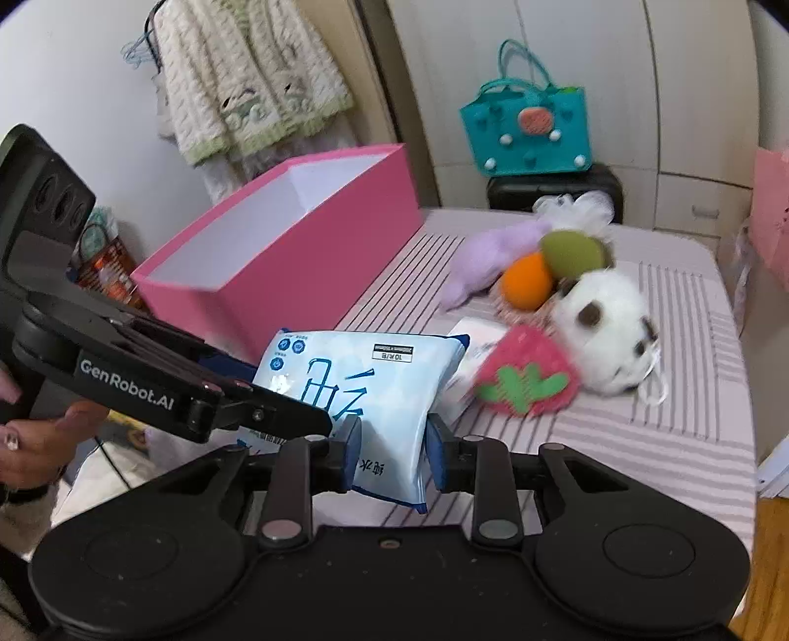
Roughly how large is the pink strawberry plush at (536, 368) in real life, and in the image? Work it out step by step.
True size ≈ 5.6 cm
Endpoints: (503, 413), (556, 343)
Size in the image = √((556 - 503)² + (413 - 343)²) = 88 px
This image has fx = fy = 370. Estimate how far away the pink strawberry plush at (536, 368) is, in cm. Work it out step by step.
Distance = focal length · true size / size in the image = 370 · 5.6 / 88 = 23.5 cm
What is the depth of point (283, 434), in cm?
14.3
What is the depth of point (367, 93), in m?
1.062
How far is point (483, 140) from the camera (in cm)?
78.6
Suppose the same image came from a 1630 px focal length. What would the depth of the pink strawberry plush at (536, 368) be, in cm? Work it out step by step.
Distance = focal length · true size / size in the image = 1630 · 5.6 / 88 = 103.7 cm
